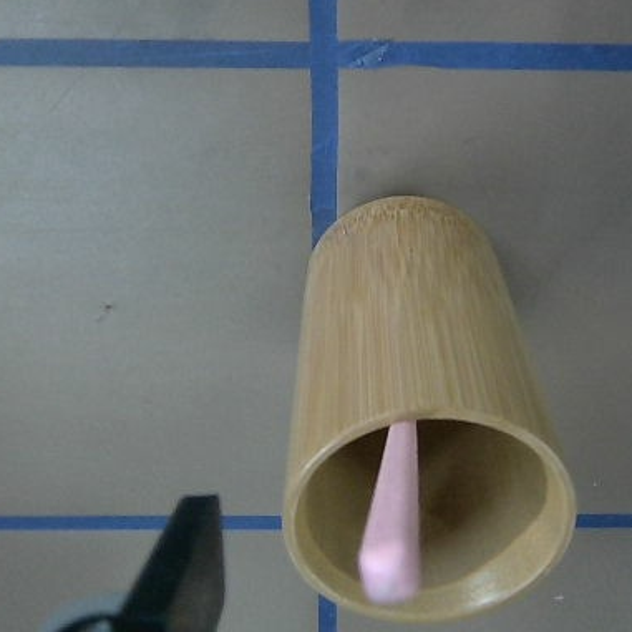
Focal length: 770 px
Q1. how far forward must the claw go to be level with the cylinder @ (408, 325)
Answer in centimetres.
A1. 7.1cm or so.

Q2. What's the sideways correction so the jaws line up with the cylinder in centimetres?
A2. 0.4cm left or so.

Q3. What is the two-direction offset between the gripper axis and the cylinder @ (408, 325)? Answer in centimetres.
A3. The gripper should go 0.4cm left and 2.5cm up.

